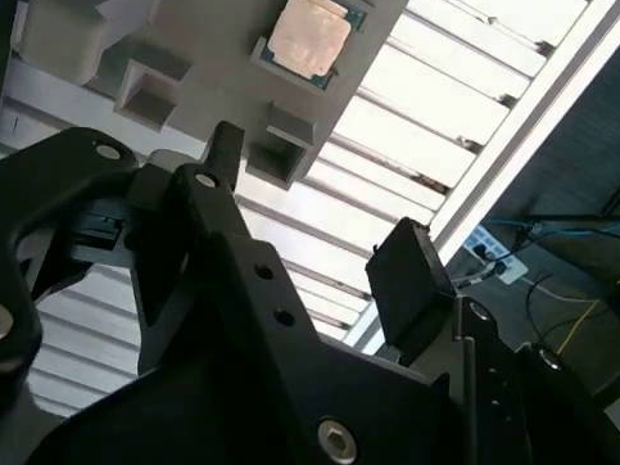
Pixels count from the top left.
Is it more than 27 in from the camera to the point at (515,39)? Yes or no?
no
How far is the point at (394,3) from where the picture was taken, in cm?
31.8 cm
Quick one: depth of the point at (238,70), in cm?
34.0 cm
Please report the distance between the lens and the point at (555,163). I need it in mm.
1287 mm
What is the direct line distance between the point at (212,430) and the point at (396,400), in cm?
3.1 cm
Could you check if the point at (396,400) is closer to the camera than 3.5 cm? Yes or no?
no
